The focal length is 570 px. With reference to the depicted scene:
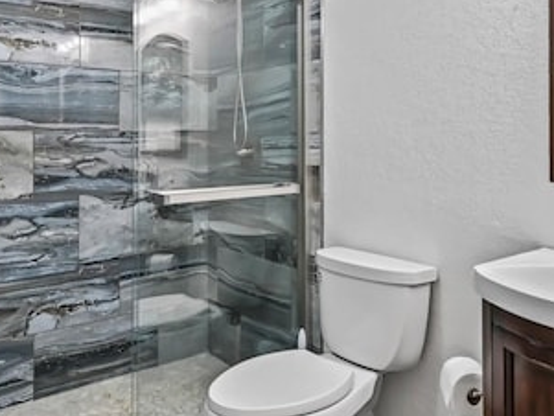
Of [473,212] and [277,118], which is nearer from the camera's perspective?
[473,212]

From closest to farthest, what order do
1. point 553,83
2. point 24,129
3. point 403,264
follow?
1. point 553,83
2. point 403,264
3. point 24,129

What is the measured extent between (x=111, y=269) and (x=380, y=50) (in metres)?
1.56

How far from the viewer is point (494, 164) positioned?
5.86 ft

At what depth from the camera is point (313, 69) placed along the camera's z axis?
2315 millimetres

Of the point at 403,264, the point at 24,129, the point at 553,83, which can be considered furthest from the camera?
the point at 24,129

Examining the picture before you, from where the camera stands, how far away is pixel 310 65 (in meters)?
2.32

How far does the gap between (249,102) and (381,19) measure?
2.00 feet

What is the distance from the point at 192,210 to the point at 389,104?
86 centimetres

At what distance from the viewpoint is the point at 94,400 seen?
8.44 feet

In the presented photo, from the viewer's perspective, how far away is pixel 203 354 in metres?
2.46

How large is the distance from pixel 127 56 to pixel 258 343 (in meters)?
1.36

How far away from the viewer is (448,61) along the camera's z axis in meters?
1.86

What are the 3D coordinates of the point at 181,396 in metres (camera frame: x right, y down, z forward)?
(-0.38, 0.72, 2.32)

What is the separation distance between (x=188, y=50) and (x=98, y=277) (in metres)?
1.16

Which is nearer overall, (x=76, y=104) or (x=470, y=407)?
(x=470, y=407)

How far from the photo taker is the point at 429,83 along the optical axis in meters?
1.92

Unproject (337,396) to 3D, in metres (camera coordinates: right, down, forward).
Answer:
(0.17, 0.54, 1.79)

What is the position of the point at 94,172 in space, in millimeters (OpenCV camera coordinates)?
(-839, -172, 2576)

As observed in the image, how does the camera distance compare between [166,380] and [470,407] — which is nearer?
[470,407]

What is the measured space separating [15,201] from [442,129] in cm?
176

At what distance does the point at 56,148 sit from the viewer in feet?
8.10

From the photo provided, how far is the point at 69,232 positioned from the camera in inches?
101
